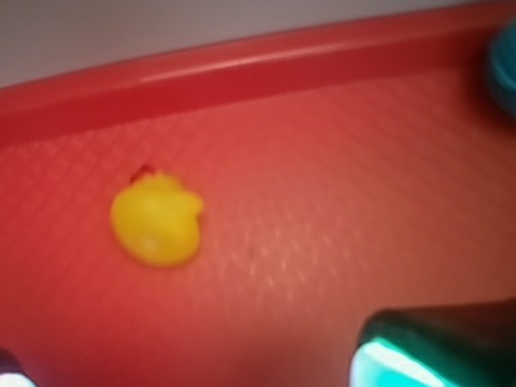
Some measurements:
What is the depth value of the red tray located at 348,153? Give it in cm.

16.3

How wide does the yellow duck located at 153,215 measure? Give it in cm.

3.3

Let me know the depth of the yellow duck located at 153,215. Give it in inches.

5.7

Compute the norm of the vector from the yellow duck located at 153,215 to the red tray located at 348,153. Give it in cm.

7.9

